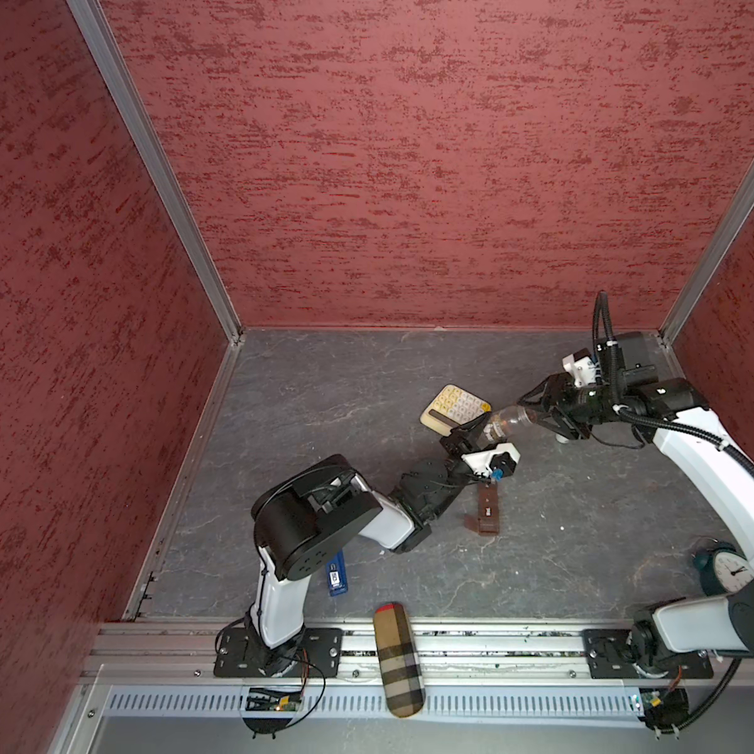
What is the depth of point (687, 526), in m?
0.90
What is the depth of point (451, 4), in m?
0.71
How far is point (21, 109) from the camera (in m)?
0.62
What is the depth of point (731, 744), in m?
1.11
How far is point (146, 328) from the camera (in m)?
0.90
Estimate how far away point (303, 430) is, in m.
1.05
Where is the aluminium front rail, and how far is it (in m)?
(397, 689), 0.705 m
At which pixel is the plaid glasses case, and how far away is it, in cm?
(399, 656), 72.6 cm
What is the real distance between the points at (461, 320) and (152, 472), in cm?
80.6
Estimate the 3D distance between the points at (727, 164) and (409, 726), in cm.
116.7
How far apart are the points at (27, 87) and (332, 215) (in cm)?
50.4
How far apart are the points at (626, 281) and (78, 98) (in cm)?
115.2
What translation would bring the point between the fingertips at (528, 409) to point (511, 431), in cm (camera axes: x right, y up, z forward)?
-2.9, -3.9, 0.0
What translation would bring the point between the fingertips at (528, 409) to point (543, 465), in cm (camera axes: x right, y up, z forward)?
7.2, -13.7, 18.6
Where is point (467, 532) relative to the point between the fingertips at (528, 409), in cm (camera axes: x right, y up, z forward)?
-9.9, -24.7, 8.8
